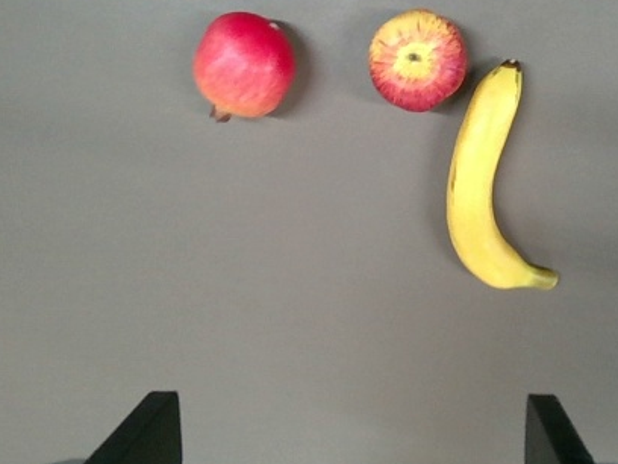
<question>If the image is revealed gradually from the bottom up, which of the banana or the apple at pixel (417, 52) appears last?</question>
<answer>the apple</answer>
<question>In a per-half count of items, which half's total, right or left, does the banana add to?</question>
<answer>right</answer>
<question>Trimming the image upward from its lower edge, which of the apple or the banana is the last to be trimmed off?</question>
<answer>the apple</answer>
